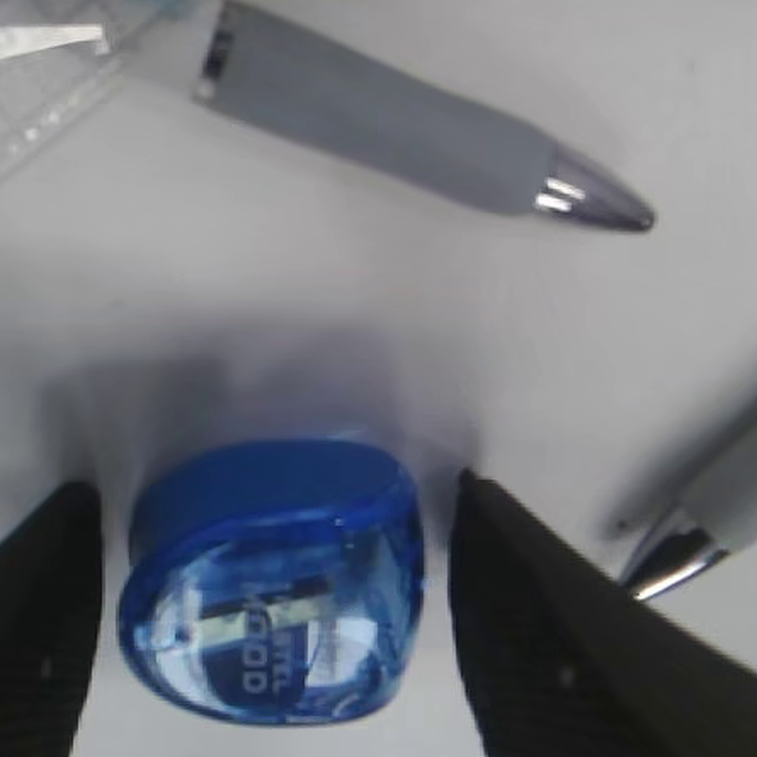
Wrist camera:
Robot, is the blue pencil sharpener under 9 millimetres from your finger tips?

No.

